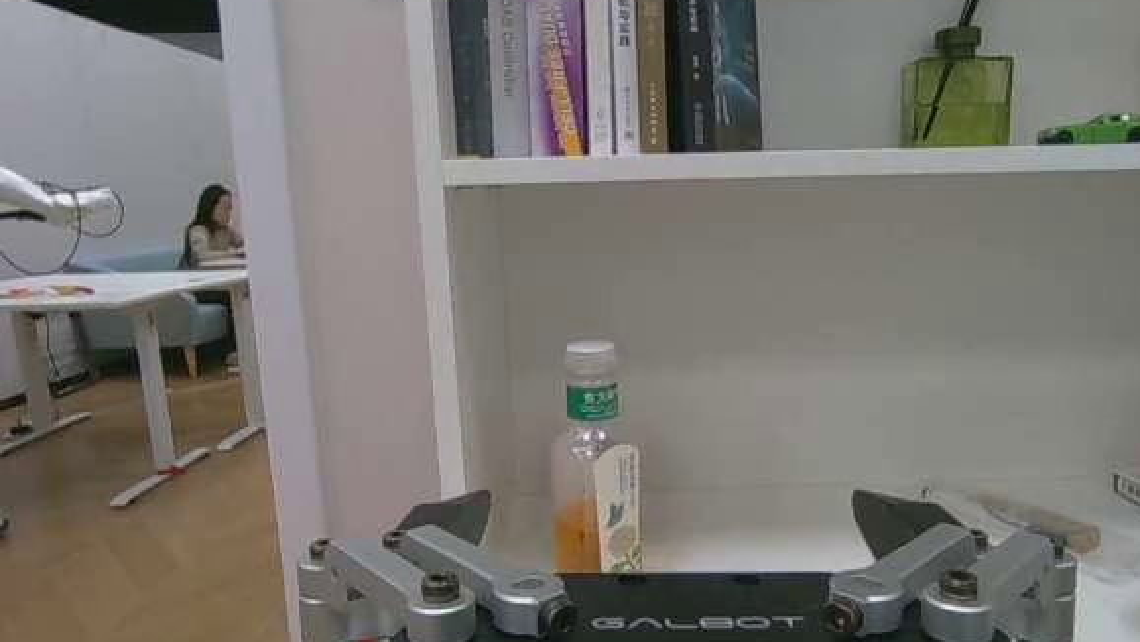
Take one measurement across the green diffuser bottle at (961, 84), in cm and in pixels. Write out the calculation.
True size ≈ 9.8 cm
Opposite edges: (902, 84), (1011, 84)
Size in the image = 1011 − 902 = 109 px
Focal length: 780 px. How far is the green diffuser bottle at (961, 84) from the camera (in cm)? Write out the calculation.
Distance = focal length × true size / size in the image = 780 × 9.8 / 109 = 70.1 cm
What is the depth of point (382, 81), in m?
0.756
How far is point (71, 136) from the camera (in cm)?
417.2
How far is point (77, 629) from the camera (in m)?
1.976
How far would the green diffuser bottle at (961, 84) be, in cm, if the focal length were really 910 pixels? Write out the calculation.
Distance = focal length × true size / size in the image = 910 × 9.8 / 109 = 81.8 cm
